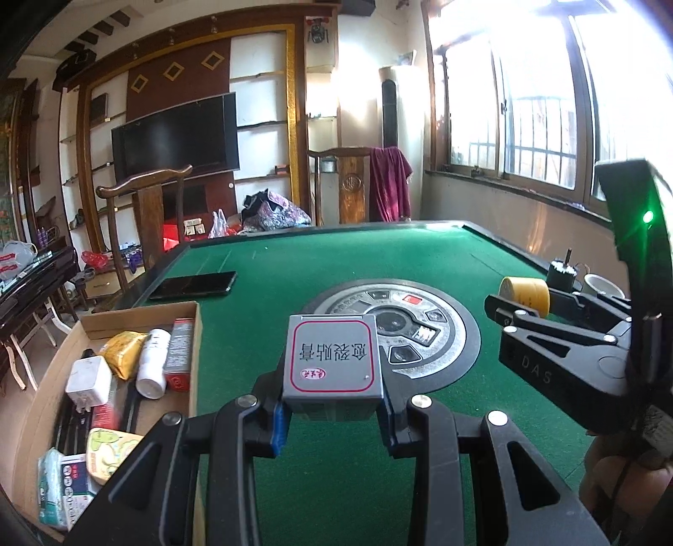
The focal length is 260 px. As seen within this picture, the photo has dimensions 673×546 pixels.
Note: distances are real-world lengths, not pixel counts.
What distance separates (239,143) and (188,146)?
0.435 meters

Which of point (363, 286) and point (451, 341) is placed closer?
point (451, 341)

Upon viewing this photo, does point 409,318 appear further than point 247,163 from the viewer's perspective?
No

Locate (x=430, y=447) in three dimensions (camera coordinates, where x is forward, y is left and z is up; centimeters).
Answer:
(5.6, -2.6, -4.4)

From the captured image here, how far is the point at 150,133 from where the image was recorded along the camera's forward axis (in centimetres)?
149.3

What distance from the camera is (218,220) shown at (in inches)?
68.56

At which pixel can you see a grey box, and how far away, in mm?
[332,364], 87 mm

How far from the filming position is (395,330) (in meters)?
0.295

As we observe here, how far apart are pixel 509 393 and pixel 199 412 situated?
291 millimetres

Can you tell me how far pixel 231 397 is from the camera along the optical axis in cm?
21.1

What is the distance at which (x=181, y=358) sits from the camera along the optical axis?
21.2cm

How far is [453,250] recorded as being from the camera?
1.741ft

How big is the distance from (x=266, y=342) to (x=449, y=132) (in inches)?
85.81

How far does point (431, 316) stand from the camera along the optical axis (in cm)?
31.7

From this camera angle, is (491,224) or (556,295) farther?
(491,224)

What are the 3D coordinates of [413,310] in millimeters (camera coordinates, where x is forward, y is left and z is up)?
(329, -105, -35)

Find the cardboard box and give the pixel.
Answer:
(105, 331)

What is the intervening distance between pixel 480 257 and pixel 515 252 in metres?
0.124

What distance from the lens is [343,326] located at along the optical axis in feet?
0.321
